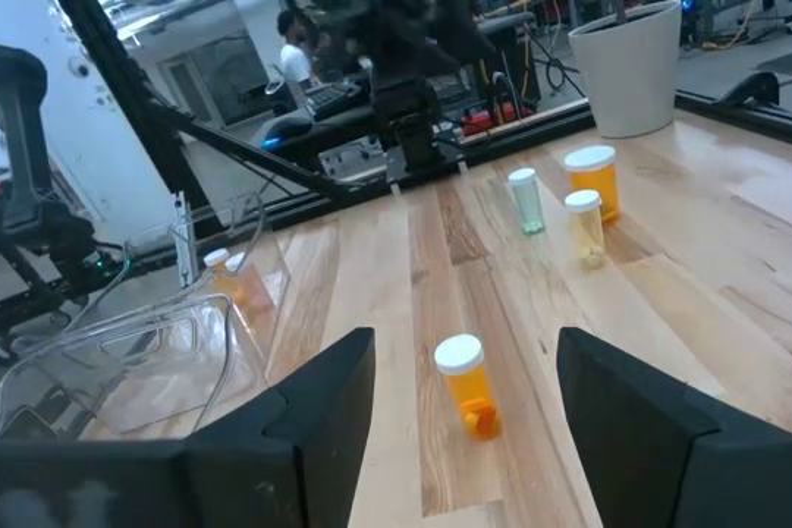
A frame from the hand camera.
Question: Which direction should a lid resting on the white cap @ (458, 357) be shifted in the image to cover the small cap @ (581, 200) instead, right or left? Return JSON.
Answer: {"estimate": "right"}

Question: Would the white cap @ (458, 357) need a longer hook than the small cap @ (581, 200) to pull it in to the camera? Return JSON.
Answer: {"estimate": "no"}

Question: Filling the blank in 'the white cap @ (458, 357) is to the ___ of the small cap @ (581, 200)', which word makes it false, left or right? Return JSON.
Answer: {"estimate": "right"}

Question: If this photo were converted to a disparity image with closer points shown lighter, which would be darker, the small cap @ (581, 200) or the white cap @ (458, 357)? Return JSON.
Answer: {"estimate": "the small cap"}

